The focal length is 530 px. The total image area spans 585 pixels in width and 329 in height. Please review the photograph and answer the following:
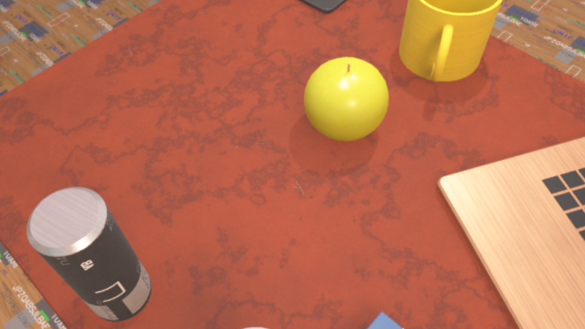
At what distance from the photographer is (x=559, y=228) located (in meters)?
0.467

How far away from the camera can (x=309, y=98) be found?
50.6cm

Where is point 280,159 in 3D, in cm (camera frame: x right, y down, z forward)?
(-1.2, -0.5, 53.1)

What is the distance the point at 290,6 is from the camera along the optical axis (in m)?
0.671

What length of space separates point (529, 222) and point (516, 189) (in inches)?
1.37

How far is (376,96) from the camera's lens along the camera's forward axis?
1.618 ft

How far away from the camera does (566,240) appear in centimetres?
46.0

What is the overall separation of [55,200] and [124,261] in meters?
0.067

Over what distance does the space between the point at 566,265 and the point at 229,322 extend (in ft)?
0.940

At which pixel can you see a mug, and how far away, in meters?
(449, 25), 0.526 meters

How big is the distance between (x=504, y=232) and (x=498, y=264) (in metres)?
0.032

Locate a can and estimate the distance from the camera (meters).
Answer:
(90,252), 0.340 meters

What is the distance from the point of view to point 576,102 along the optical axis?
0.567 metres

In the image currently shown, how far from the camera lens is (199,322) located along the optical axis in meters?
0.435

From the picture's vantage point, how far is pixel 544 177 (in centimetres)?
49.8

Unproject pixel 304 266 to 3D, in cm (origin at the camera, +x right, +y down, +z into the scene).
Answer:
(1.1, 9.0, 46.3)
